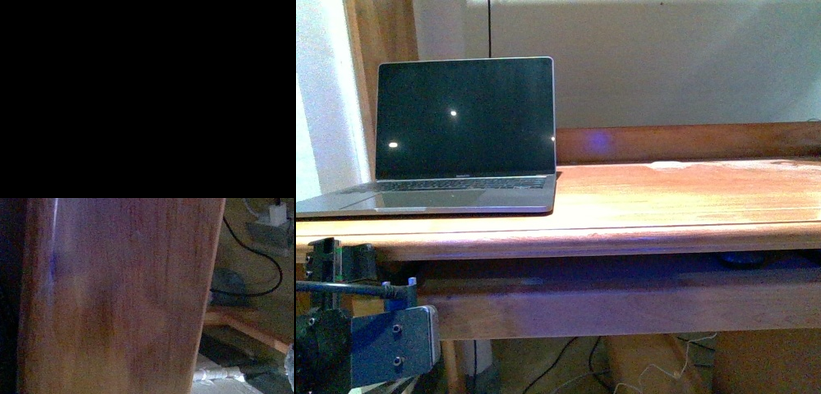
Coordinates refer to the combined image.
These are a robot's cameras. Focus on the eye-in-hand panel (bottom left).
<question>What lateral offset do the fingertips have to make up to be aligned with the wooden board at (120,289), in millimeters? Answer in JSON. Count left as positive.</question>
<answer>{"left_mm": 10}</answer>
